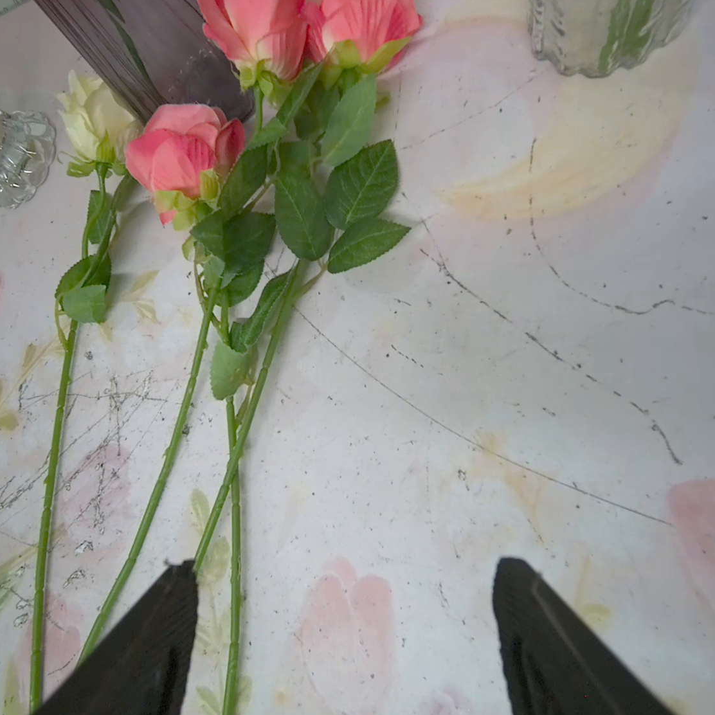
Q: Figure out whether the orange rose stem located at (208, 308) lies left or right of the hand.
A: left
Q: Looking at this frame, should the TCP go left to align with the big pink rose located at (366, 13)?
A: no
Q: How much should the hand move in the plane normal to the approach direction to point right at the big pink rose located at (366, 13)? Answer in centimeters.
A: right by 1.2 centimeters and up by 13.3 centimeters
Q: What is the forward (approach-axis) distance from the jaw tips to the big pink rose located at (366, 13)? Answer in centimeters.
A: ~23.7 centimeters
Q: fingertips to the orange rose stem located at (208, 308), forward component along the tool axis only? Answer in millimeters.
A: ~190 millimeters
